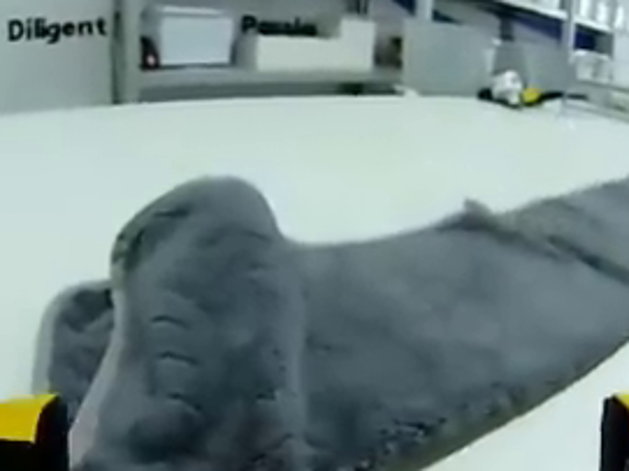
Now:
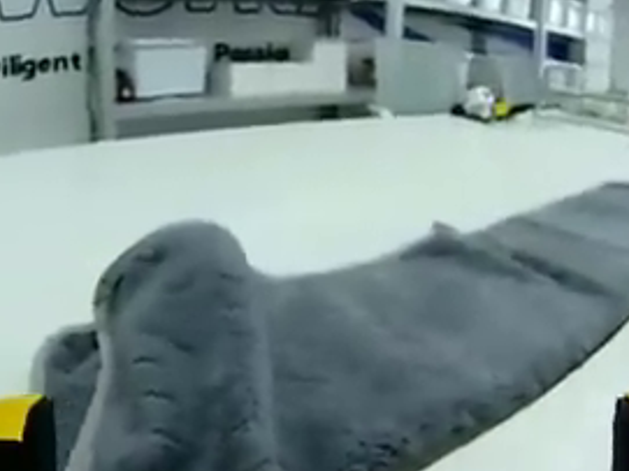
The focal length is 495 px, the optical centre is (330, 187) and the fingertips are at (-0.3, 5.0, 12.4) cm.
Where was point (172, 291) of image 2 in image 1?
[196, 247]
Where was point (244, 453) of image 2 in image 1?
[267, 426]
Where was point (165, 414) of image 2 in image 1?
[184, 378]
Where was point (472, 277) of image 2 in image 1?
[507, 256]
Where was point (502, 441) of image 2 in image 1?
[538, 427]
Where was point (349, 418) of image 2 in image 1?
[381, 394]
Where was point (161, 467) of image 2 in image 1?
[177, 436]
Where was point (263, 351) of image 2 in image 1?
[293, 315]
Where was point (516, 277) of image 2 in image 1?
[551, 259]
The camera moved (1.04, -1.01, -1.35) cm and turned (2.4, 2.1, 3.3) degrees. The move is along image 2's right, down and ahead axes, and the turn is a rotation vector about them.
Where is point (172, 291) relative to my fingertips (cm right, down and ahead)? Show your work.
Match in image 1: (196, 247)
Lens distortion: too large to triangulate
Estimated depth ≈ 22.9 cm
Right of the camera ≈ -7.7 cm
Down from the camera ≈ 5.1 cm
From the fingertips = (right, down, depth) - fingertips = (-7.7, 5.1, 22.9) - (-0.3, 5.0, 12.4) = (-7.4, 0.1, 10.5) cm
Would the fingertips close on that exact spot? no
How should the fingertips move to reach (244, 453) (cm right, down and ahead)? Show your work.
Match in image 1: (267, 426)
Lens distortion: too large to triangulate
Estimated depth ≈ 16.2 cm
Right of the camera ≈ -3.2 cm
Down from the camera ≈ 9.9 cm
From the fingertips = (right, down, depth) - fingertips = (-3.2, 9.9, 16.2) - (-0.3, 5.0, 12.4) = (-2.9, 4.9, 3.8) cm
Would the fingertips close on that exact spot? no
